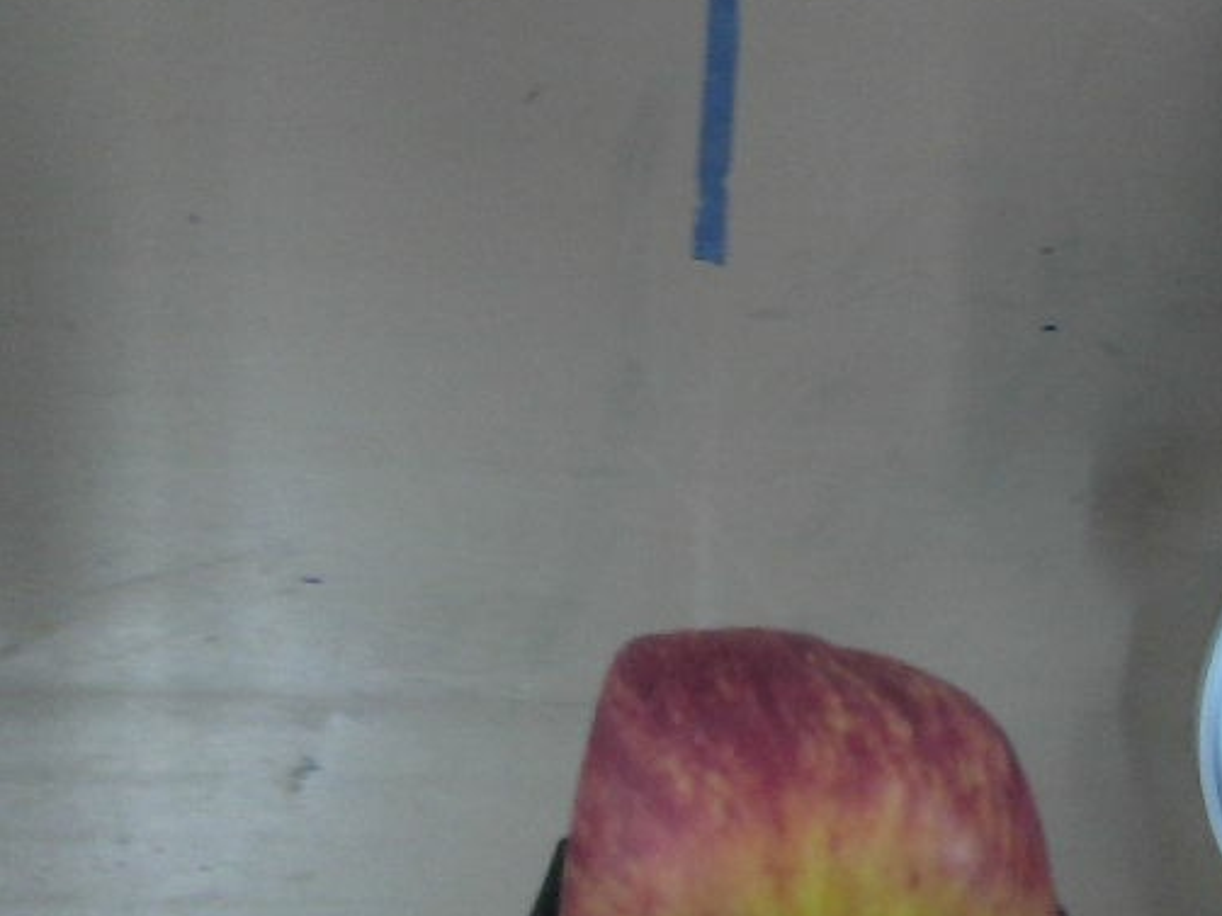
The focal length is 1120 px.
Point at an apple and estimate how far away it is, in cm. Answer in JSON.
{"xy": [805, 888], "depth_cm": 11.4}
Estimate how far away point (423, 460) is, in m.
0.341
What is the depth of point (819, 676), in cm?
13.4
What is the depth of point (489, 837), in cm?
35.5
